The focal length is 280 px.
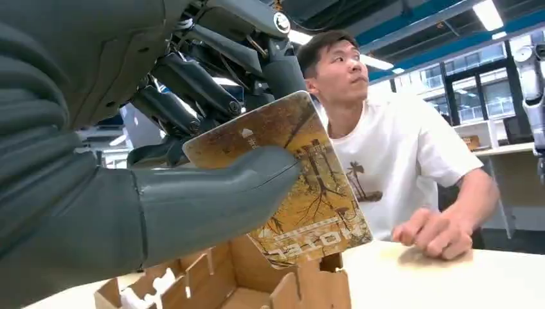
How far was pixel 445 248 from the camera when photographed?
38.8cm

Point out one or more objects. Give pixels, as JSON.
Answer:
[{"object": "card", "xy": [316, 199]}]

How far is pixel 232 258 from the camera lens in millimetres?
270

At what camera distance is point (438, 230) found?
39.4cm
